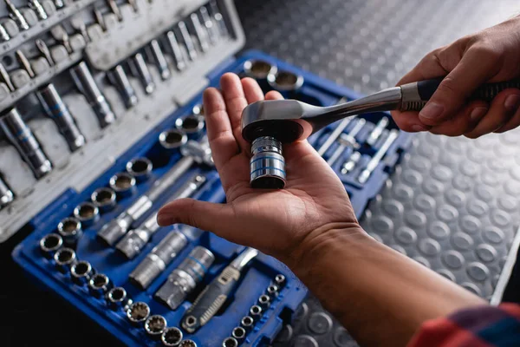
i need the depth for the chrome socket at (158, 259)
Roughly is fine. The chrome socket at (158, 259) sits about 32 in away.
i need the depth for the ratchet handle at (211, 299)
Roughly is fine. The ratchet handle at (211, 299) sits about 31 in away.
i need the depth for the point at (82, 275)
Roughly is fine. The point at (82, 275) sits about 31 in away.
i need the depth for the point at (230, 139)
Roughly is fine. The point at (230, 139) sits about 30 in away.
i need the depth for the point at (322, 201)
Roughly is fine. The point at (322, 201) sits about 27 in away.
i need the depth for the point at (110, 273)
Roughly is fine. The point at (110, 273) sits about 32 in away.
